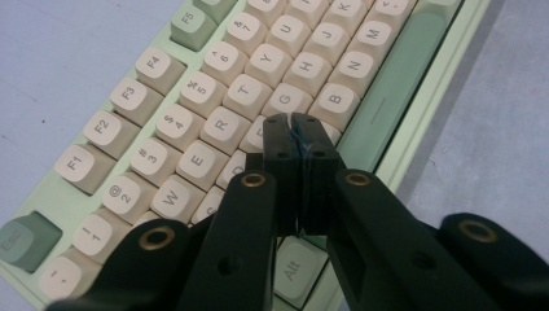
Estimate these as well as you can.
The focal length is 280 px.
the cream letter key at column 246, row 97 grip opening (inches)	0.6
